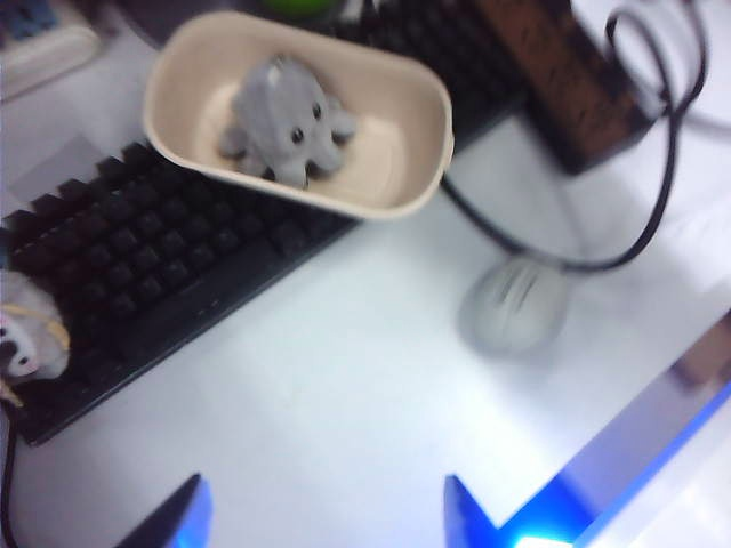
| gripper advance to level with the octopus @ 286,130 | 25.5 centimetres |
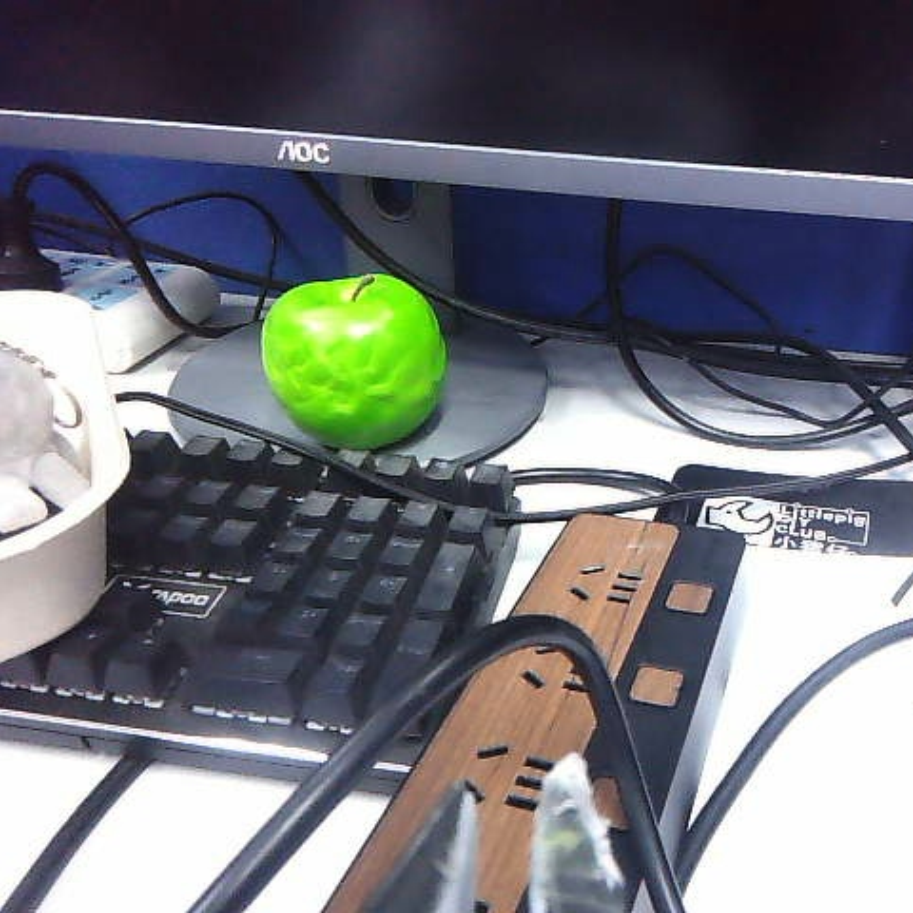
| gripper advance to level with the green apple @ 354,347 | 27.1 centimetres |
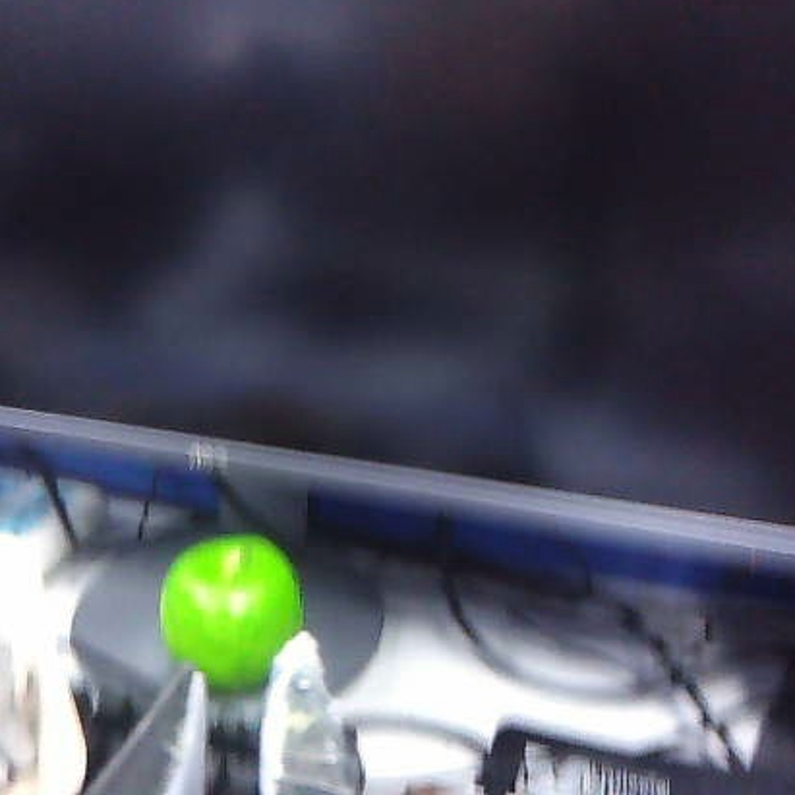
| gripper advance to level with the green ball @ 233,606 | 25.8 centimetres |
